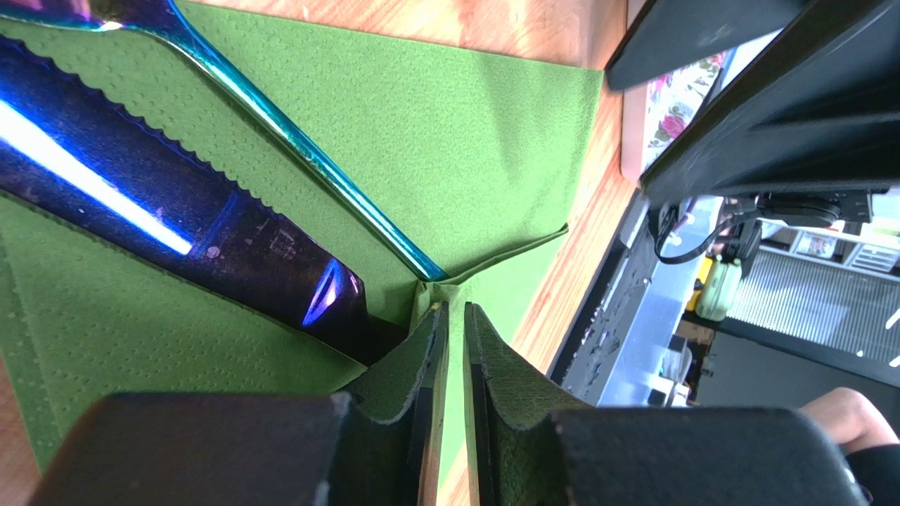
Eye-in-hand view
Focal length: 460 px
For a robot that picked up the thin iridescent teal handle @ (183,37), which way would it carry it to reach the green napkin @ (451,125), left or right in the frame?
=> Right.
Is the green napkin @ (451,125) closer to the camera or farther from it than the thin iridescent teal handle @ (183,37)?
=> Farther.
